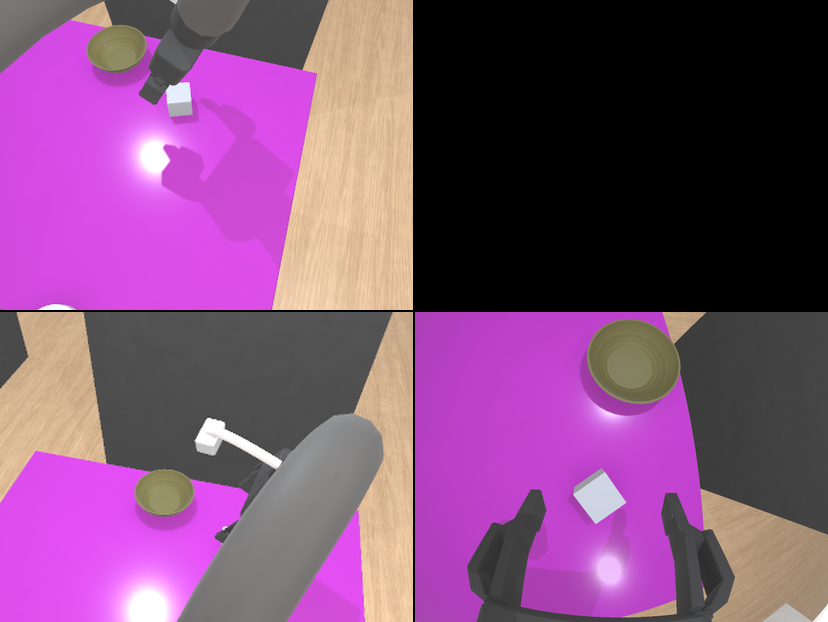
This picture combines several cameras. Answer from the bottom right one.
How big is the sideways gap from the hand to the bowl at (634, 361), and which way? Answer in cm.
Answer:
right 3.4 centimeters
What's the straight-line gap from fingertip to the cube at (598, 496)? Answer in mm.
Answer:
63 millimeters
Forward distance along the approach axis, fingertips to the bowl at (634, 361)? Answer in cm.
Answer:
17.2 centimeters
